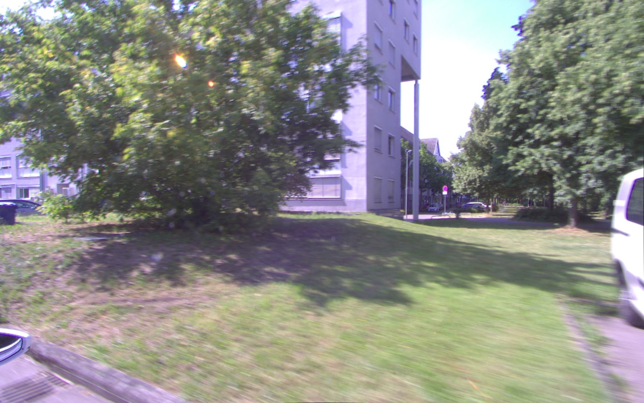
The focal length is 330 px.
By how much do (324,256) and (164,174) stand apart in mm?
3635

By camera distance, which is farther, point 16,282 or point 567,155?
point 567,155

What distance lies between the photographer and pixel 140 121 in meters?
5.78

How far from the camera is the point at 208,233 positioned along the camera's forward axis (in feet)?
24.8

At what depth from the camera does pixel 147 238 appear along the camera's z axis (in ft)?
21.7

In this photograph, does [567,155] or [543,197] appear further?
[543,197]

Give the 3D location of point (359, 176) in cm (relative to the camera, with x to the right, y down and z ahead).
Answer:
(216, -174, 1943)

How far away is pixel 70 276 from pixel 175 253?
1.50 metres

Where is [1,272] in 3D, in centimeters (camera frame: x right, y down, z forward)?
(-478, 92, 491)

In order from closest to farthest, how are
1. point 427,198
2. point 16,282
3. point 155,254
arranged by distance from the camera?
point 16,282 < point 155,254 < point 427,198

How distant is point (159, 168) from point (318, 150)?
3324mm

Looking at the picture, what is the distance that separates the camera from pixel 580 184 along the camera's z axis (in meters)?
14.0

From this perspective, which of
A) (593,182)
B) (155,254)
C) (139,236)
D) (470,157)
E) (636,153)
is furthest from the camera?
(470,157)

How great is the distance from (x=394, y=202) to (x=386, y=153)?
367cm

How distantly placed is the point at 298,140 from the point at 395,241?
3409 mm

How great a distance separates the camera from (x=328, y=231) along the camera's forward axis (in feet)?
28.6

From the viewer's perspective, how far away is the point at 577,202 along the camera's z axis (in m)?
14.1

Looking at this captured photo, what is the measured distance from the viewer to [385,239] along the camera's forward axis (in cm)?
840

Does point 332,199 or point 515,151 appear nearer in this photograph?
point 515,151

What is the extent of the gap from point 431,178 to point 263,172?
5433cm

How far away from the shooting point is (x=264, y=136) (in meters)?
7.97

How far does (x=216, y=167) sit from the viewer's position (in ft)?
25.1

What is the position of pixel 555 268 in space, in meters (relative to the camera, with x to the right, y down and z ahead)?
(4.83, 1.20, 6.82)
